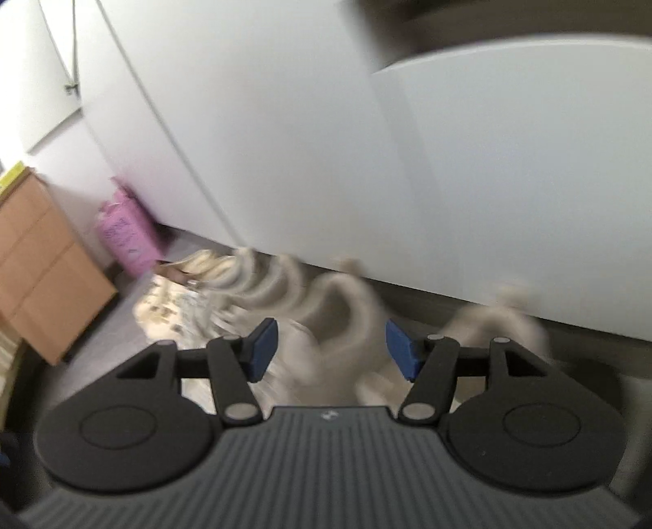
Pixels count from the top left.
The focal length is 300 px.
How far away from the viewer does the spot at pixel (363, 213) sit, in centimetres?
23.2 cm
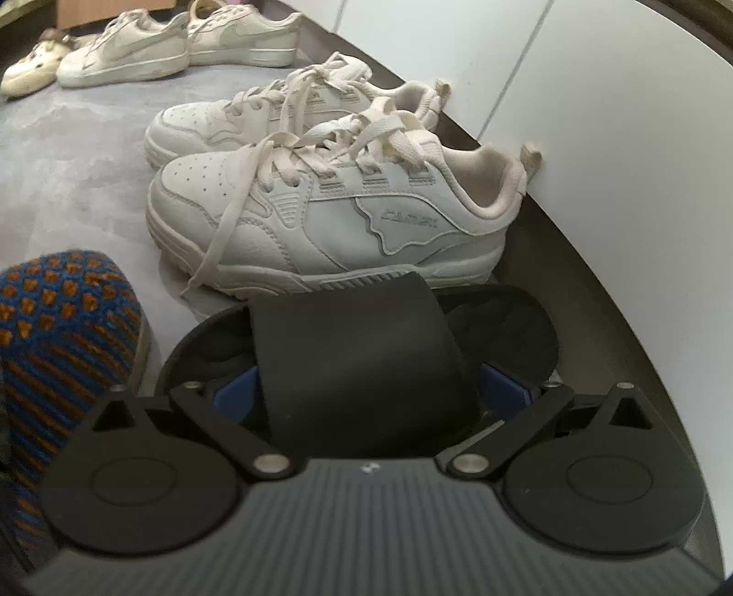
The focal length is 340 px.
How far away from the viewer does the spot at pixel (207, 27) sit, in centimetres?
40.2 cm
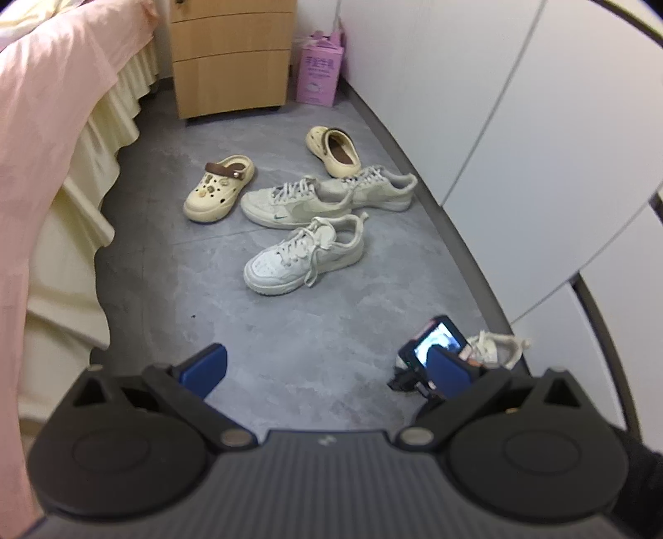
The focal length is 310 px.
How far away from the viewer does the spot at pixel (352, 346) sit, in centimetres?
62.2 cm
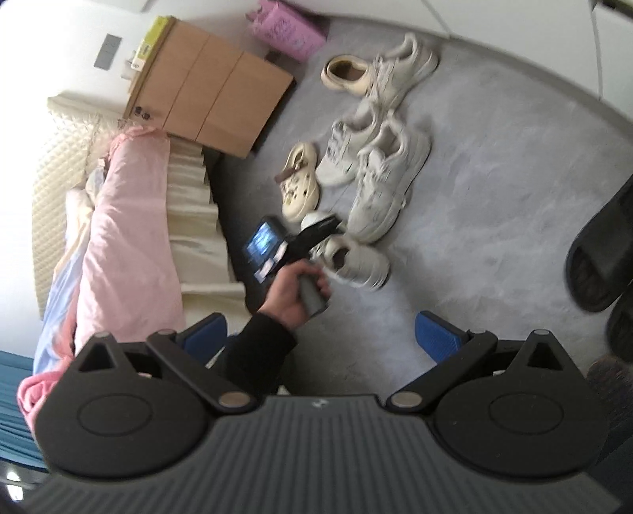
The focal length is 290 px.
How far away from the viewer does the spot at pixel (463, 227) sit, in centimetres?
51.2 cm
